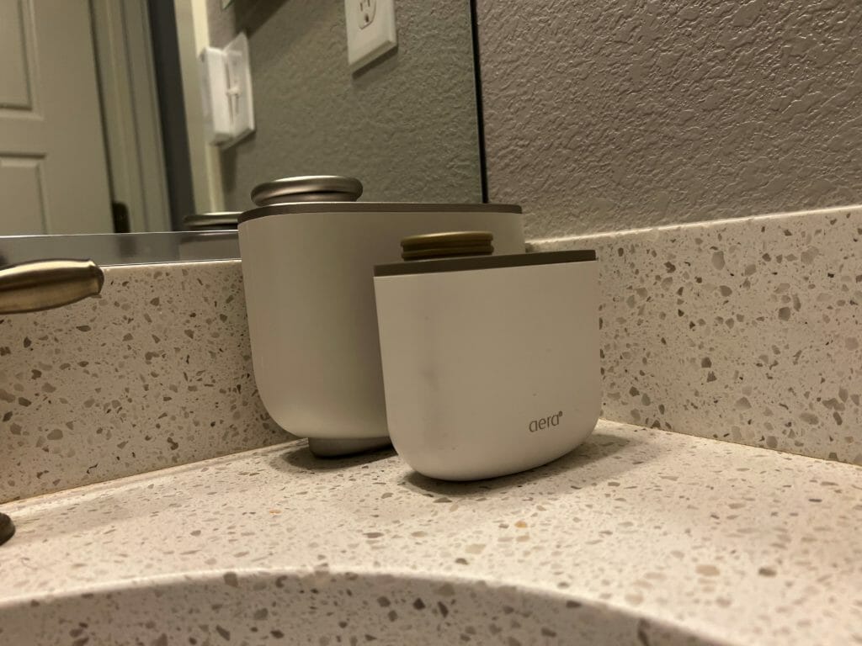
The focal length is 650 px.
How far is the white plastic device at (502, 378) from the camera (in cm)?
35.2
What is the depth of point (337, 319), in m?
0.419
